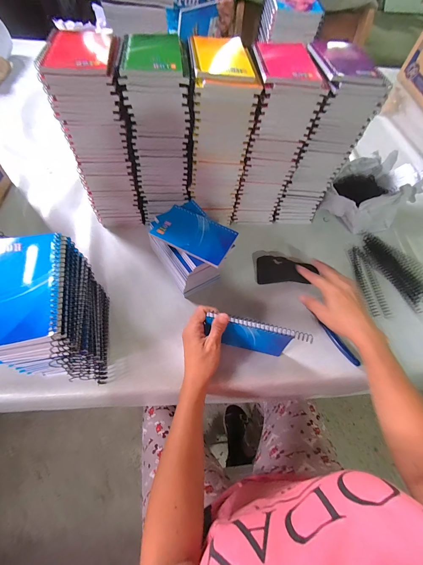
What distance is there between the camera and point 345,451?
107.1cm

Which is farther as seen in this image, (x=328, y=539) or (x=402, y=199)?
(x=402, y=199)

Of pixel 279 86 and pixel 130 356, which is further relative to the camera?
pixel 130 356

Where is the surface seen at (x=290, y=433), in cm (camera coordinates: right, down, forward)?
(16.2, 31.1, 53.8)

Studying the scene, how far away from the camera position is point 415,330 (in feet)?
1.562

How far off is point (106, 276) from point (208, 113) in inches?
12.74

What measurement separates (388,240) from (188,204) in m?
0.462

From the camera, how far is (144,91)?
14.13 inches

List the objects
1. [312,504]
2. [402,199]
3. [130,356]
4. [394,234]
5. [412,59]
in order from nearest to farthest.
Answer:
[312,504] → [130,356] → [402,199] → [394,234] → [412,59]

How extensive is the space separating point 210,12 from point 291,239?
2.735 ft

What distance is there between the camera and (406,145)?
0.795 meters

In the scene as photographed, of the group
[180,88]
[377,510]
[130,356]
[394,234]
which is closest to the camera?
[377,510]

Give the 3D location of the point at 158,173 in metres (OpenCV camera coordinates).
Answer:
(-0.095, -0.194, 0.468)

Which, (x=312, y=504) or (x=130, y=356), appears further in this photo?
(x=130, y=356)

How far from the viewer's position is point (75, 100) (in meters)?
0.356

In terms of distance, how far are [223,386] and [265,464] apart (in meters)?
0.235

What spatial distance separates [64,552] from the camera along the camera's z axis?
84.4 centimetres

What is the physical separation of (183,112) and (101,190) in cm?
20.3

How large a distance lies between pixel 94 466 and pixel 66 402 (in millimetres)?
756

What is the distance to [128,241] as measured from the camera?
1.780ft

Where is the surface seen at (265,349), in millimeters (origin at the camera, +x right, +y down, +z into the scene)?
(90, 110, 432)

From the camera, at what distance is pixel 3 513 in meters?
0.873

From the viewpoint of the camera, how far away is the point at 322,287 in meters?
0.419
